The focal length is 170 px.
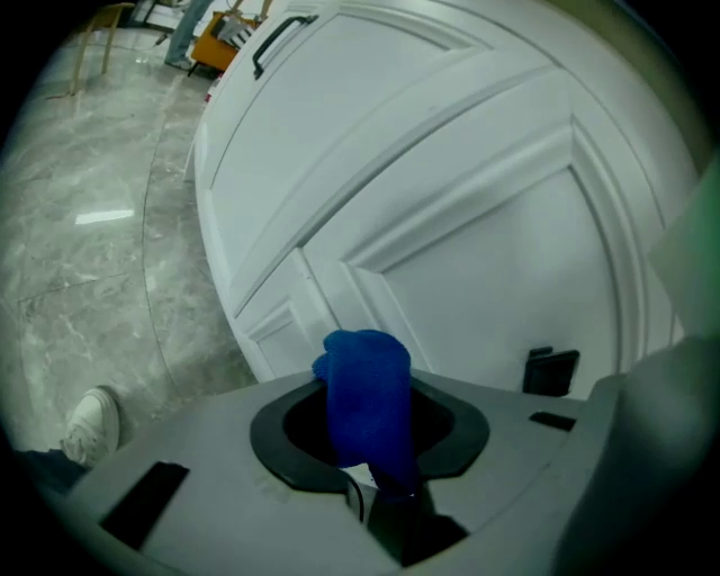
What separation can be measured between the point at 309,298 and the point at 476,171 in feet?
0.44

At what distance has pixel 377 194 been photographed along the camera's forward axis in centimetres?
8.7

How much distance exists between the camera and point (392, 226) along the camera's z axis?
0.290 feet

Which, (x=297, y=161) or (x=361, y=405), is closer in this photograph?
(x=361, y=405)

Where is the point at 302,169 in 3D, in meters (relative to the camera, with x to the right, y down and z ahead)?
(-0.046, -0.090, 0.110)

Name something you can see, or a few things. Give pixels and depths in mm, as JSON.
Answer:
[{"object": "panelled door", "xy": [483, 248], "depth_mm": 73}, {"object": "blue cloth", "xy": [366, 394], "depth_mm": 70}]

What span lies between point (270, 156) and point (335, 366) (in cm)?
18.4

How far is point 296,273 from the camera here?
13.5cm

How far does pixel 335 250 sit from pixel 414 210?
56 mm

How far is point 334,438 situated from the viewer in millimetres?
63

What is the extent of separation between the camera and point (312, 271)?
0.415ft

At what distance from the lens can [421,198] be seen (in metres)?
0.08

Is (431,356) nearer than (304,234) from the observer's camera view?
Yes

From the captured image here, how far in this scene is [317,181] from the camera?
4.13 inches

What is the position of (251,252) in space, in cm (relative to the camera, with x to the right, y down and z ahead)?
(-12.5, -4.0, 16.9)

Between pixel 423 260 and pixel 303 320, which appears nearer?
pixel 423 260

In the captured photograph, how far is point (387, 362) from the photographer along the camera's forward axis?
0.08 metres

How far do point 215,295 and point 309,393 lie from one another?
47.5 cm
